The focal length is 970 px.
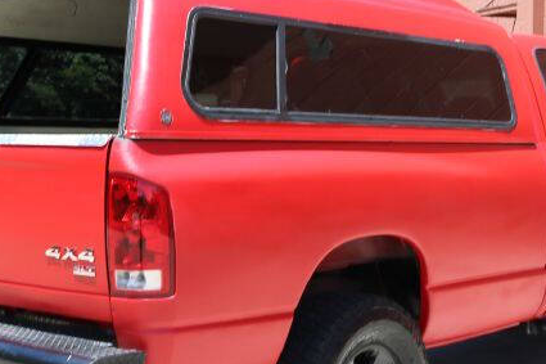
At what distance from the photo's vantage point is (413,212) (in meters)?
4.06

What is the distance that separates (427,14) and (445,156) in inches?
28.2

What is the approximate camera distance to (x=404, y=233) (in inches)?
158

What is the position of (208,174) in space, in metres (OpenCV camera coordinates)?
(-0.22, -0.03, 3.32)

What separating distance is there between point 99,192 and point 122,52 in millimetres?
2040

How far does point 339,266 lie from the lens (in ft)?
12.7

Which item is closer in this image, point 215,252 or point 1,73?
point 215,252

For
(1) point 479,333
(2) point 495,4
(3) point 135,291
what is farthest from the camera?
(2) point 495,4

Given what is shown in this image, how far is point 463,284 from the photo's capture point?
439 cm

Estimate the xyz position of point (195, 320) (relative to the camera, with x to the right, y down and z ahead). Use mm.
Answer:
(-255, 463, 3263)

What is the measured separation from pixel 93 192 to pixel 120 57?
2041 mm

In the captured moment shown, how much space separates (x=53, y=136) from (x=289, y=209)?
868 millimetres

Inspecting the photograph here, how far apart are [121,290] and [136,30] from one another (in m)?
0.90

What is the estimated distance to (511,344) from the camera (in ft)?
22.9

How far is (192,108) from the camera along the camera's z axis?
11.1 ft

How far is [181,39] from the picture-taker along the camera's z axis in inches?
136

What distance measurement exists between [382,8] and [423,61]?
34 cm

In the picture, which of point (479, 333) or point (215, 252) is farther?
point (479, 333)

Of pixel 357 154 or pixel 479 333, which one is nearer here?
pixel 357 154

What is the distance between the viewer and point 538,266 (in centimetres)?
484

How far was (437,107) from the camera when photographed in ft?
14.6

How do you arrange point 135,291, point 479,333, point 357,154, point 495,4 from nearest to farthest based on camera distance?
1. point 135,291
2. point 357,154
3. point 479,333
4. point 495,4

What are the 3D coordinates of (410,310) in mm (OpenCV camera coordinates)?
(616, 575, 4304)
